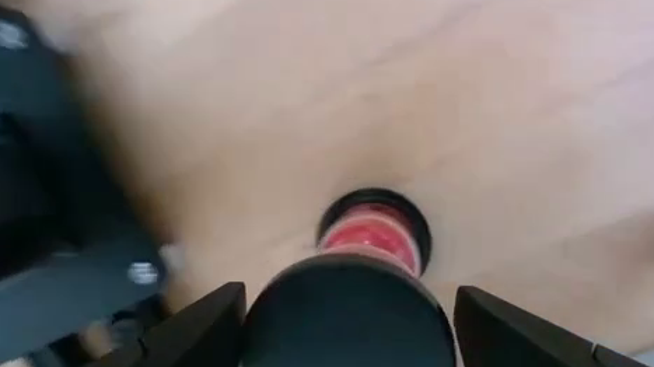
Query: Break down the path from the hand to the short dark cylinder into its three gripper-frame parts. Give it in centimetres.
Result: Left by 0.1 centimeters / down by 0.3 centimeters / back by 1.4 centimeters
